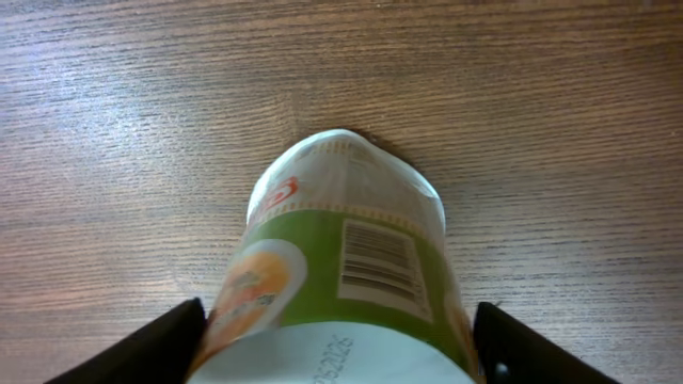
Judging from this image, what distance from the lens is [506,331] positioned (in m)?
0.076

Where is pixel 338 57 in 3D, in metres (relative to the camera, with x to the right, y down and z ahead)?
(0.000, -0.058, 0.150)

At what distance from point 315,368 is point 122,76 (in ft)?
0.514

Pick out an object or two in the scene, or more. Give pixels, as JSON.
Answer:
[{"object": "barcode", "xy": [376, 261]}, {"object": "cup", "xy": [347, 251]}]

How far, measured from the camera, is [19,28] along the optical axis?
0.505 ft

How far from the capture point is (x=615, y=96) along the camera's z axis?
14.8 centimetres

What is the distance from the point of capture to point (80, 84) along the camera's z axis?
160 millimetres

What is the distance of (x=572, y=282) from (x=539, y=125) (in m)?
0.084

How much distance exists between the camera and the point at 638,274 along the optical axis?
6.76 inches

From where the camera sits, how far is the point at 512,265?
174mm

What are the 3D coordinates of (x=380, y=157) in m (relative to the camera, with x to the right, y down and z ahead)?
(0.019, -0.015, 0.155)

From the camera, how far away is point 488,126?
15.5cm

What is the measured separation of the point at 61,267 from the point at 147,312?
0.172 ft

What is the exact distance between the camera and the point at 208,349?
7.1cm

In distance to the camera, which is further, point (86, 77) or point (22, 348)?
point (22, 348)

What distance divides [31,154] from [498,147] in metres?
0.227

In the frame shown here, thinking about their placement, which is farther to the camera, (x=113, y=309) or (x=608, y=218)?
(x=113, y=309)
